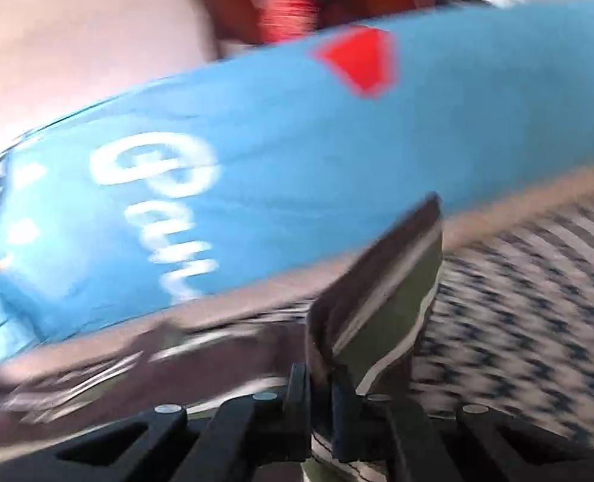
**Question:** Depth order question: does pixel [463, 375] come after pixel [248, 152] going away from the camera?
**Answer:** nope

**Question:** Of pixel [123, 230] and pixel [559, 255], which lies nearer to the camera? Tell me briefly.
**Answer:** Pixel [559, 255] is the nearer one.

**Question:** In three-dimensional space, how far apart are pixel [523, 321] and pixel [307, 301]? In millimeters, please. Tell me briefly.
**Answer:** My estimate is 140 millimetres.

**Question:** Guess how far pixel [307, 301] is from the lens. In millimeters, please. Tell me briefly.
**Answer:** It's 298 millimetres away.

**Question:** Guess how far pixel [536, 275] is from the lens. In millimeters, please. Tell me briefly.
**Answer:** It's 260 millimetres away.

**Question:** I'd like the distance from the camera to pixel [523, 321]. In millimeters, please. Tell me briefly.
**Answer:** Estimated at 232 millimetres.

